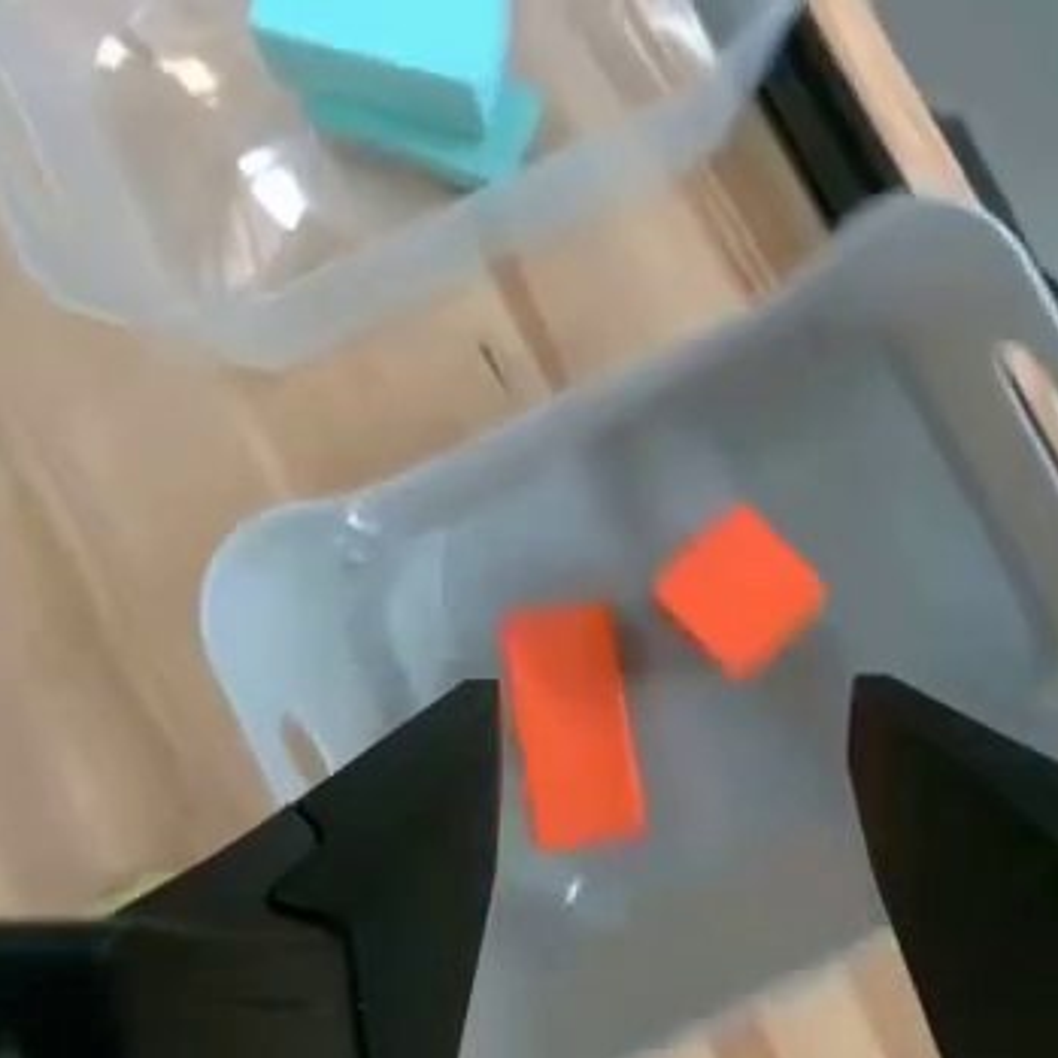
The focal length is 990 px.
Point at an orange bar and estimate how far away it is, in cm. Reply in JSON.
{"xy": [565, 695], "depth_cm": 25.8}
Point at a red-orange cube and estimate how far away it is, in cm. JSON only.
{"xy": [741, 589], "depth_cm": 22.8}
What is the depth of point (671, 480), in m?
0.302
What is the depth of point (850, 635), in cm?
29.0
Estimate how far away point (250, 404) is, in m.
0.308
